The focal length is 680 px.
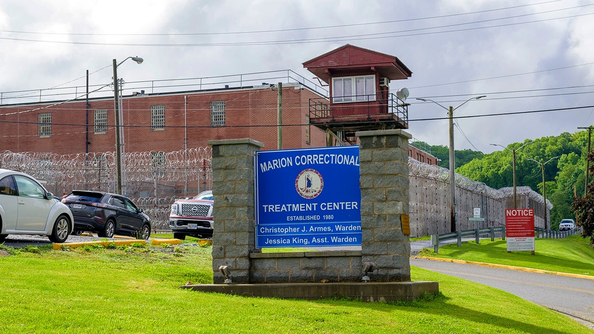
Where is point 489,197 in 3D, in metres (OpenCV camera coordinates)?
(15.99, 2.55, 56.31)

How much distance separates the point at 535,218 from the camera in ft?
247

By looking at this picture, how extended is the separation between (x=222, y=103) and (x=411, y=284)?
39045 mm

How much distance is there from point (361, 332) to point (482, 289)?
6933 mm

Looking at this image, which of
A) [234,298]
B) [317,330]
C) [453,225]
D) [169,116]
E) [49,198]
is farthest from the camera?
[169,116]

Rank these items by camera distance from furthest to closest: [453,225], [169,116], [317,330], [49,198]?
[169,116], [453,225], [49,198], [317,330]

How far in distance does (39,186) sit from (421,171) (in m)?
24.9

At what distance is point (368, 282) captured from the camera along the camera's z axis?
11633 millimetres

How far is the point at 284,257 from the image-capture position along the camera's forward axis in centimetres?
1218

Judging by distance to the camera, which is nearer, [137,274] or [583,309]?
[137,274]

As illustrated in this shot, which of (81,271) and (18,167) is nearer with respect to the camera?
(81,271)

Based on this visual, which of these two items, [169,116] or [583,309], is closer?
[583,309]

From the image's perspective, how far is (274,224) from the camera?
493 inches

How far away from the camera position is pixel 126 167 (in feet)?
120

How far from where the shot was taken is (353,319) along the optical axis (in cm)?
979

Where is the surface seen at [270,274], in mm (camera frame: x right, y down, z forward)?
(-476, 1931, 12203)

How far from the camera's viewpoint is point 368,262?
1169cm

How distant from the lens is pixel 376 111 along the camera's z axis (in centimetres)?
3609

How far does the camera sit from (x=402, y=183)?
11852 mm

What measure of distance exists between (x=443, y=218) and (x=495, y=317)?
33268 mm

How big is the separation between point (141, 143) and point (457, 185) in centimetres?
2347

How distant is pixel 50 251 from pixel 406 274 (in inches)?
292

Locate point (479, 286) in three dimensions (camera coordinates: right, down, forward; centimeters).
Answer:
(428, 280, 1588)
